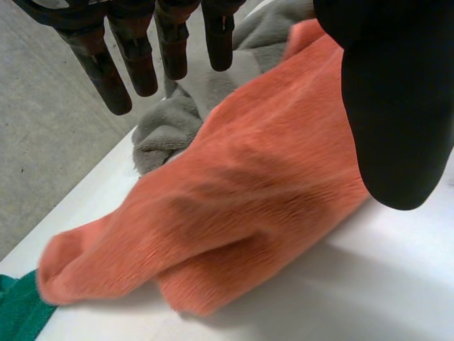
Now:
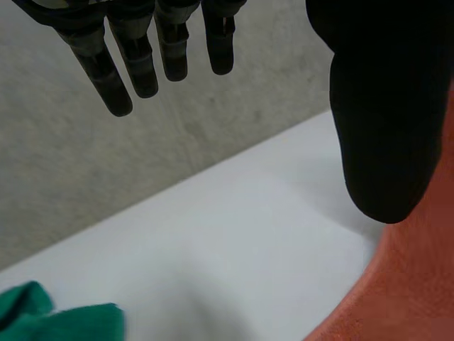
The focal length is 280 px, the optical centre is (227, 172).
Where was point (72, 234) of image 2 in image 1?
[28, 231]
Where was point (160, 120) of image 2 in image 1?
[65, 98]
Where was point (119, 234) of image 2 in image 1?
[67, 213]
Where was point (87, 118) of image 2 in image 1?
out of view
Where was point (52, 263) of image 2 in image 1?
[15, 260]
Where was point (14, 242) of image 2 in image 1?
out of view
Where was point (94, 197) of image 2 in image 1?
[34, 192]
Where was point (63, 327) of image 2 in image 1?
[20, 290]
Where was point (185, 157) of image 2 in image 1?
[107, 125]
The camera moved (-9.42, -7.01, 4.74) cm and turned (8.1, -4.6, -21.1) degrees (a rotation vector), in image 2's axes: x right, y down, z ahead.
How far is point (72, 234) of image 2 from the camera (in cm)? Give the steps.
Same point in image 1: (28, 231)
Lens distortion: small
Corrected for the turn = (28, 231) rotated by (-8.1, 4.6, 21.1) degrees = (42, 198)
Shift in y = 198 - 234 = -36 px
Pixels from centre = 198 - 172 = 26 px
Depth = (focal length * move down - pixels from centre * move ahead) / shift = (280 * (-7.01) - 26 * 4.74) / (-36) = (-1962.8 - 123.24) / (-36) = -2086.04 / (-36) = 57.9 cm
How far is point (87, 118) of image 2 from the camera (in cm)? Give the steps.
Same point in image 1: out of view, so can't triangulate
Estimated depth ~ 54.6 cm
